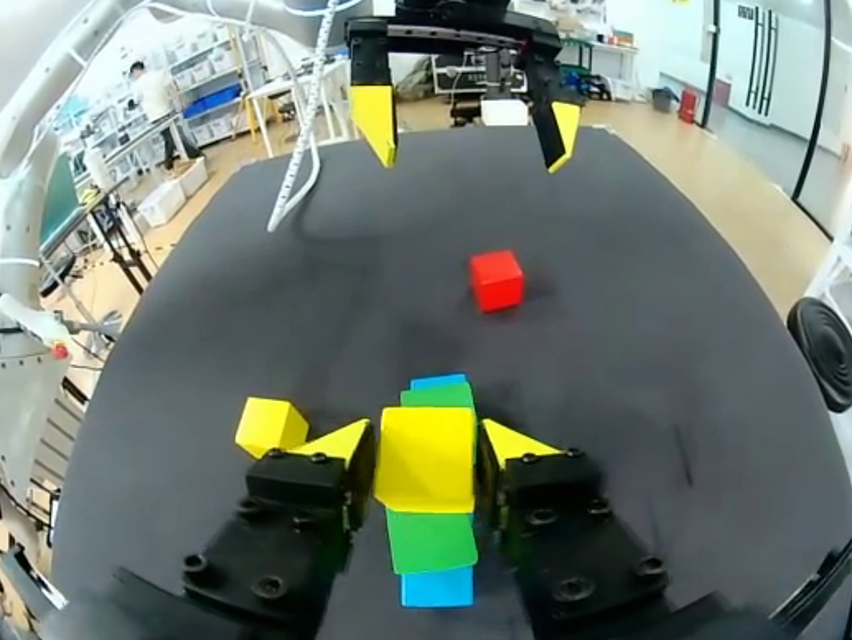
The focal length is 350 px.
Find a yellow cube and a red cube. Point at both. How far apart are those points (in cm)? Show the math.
Yellow cube: at (271, 424), depth ~ 16.7 cm
Red cube: at (498, 277), depth ~ 23.6 cm
Gap across the image ~ 15.6 cm
Depth gap = 23.6 - 16.7 = 6.9 cm
Distance = sqrt(gap across the image**2 + depth gap**2) = sqrt(15.6**2 + 6.9**2) = 17.1 cm
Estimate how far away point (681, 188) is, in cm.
183.7
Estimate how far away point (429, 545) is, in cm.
9.9
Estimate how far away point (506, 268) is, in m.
0.240
